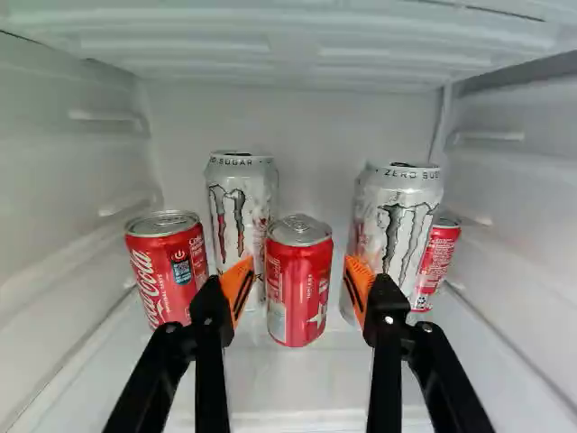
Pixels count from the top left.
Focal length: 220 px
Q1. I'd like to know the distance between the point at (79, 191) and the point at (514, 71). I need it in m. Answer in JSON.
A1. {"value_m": 0.403}

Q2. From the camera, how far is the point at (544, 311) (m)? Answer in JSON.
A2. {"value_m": 0.170}

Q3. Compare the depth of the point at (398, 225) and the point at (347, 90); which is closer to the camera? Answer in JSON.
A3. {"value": "point at (398, 225)"}

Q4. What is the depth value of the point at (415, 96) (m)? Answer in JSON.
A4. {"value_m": 0.266}

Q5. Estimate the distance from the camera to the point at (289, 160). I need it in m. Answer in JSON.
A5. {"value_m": 0.282}

